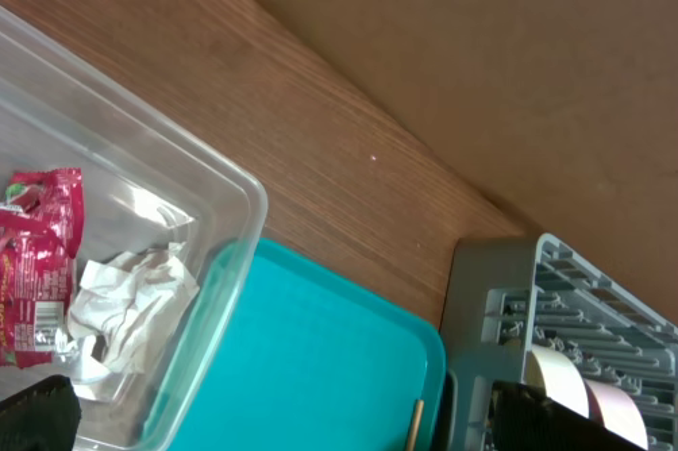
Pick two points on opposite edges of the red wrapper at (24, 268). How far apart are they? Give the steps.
Real span ~ 12.5 cm
Opposite edges: (21, 368), (27, 173)
Span in pixels = sqrt((27 - 21)**2 + (368 - 173)**2) = 195 px
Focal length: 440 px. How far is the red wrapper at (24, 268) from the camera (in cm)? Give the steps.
Distance from the camera = focal length * real span / span in pixels = 440 * 12.5 / 195 = 28.2 cm
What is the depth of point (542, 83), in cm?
40.0
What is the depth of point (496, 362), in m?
0.452
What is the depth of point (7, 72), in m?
0.290
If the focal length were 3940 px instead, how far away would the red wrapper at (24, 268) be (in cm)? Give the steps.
Distance from the camera = focal length * real span / span in pixels = 3940 * 12.5 / 195 = 252.6 cm
